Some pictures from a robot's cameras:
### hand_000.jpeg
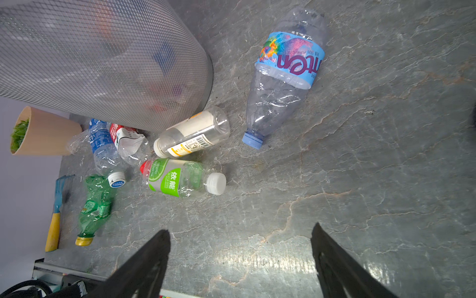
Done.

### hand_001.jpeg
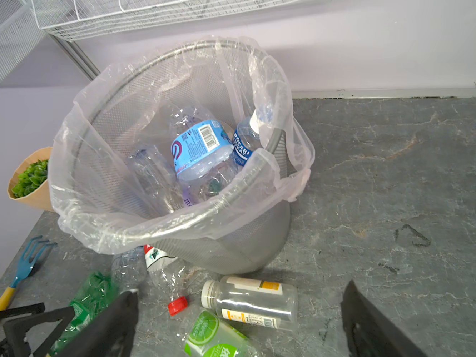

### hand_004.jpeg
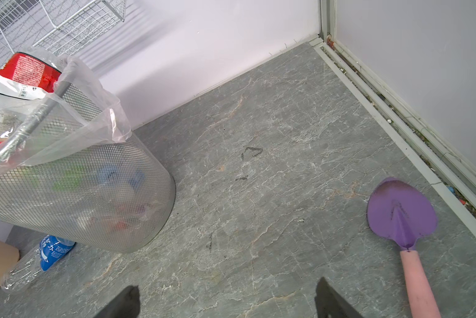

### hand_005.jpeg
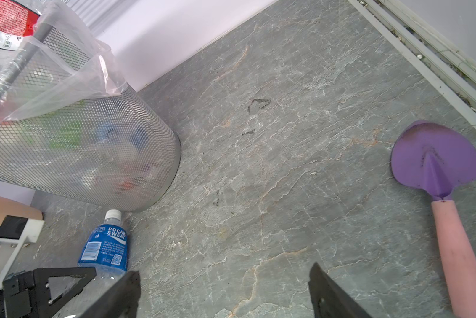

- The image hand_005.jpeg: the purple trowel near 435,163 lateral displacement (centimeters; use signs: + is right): +23.9
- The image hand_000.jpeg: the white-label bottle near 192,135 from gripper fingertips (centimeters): 21.2
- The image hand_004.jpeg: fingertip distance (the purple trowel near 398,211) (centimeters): 28.9
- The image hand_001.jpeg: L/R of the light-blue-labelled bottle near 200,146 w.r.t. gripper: left
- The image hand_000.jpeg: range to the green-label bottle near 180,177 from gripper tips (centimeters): 20.0
